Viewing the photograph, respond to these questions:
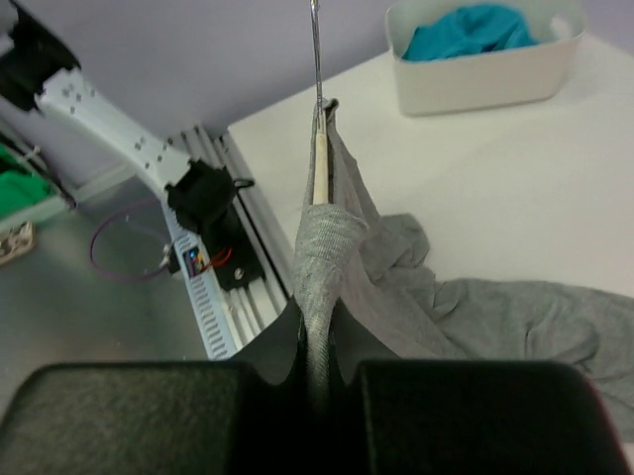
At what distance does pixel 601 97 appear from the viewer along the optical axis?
2.118ft

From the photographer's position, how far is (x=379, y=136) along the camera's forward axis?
0.692 m

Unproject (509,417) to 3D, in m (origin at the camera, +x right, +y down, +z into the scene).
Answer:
(0.015, 0.014, 0.031)

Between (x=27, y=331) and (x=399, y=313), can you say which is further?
(x=27, y=331)

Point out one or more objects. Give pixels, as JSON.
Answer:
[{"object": "cream hanger", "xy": [320, 173]}]

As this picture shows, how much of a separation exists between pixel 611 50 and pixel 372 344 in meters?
0.884

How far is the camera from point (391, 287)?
0.490 m

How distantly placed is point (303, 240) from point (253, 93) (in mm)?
755

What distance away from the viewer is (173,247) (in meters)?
0.640

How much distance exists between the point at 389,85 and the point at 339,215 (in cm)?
70.7

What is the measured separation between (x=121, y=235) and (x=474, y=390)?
74.4 cm

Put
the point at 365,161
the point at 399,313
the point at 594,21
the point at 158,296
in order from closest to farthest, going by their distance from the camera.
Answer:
the point at 399,313 → the point at 158,296 → the point at 365,161 → the point at 594,21

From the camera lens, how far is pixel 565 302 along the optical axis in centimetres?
43.7

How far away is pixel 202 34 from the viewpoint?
2.231 ft

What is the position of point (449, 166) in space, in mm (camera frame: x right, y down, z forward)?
(207, -121, 625)

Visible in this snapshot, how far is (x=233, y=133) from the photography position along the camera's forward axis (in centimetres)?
77.3

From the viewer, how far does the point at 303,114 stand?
764mm

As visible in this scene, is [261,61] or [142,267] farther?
[261,61]
